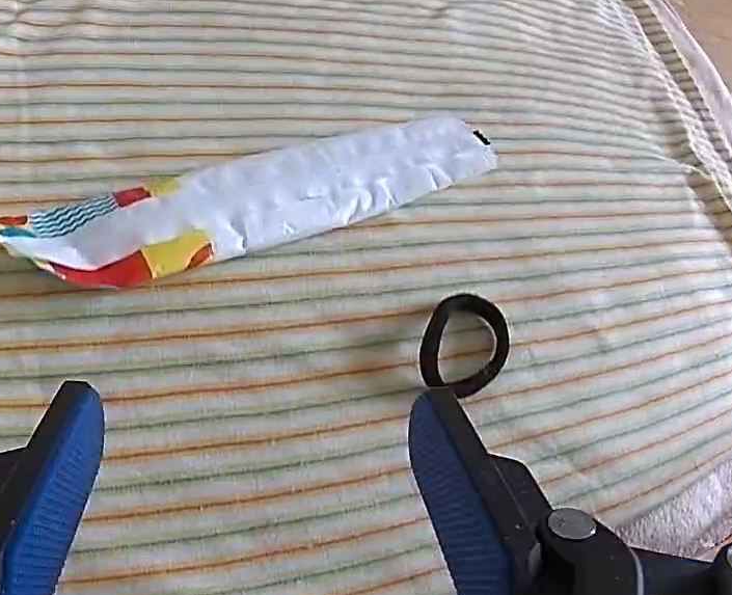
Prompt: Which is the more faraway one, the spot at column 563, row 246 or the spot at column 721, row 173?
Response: The spot at column 721, row 173

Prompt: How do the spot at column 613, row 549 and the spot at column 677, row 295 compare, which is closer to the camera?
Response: The spot at column 613, row 549

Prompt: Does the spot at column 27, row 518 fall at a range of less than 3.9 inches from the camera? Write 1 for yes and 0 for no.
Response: 1

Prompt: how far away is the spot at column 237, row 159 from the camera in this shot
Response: Roughly 8.8 inches

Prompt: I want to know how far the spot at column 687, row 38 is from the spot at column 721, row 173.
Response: Roughly 7.5 inches

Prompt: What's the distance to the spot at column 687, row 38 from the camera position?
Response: Roughly 19.1 inches

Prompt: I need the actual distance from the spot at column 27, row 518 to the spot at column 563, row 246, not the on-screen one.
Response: Roughly 9.9 inches

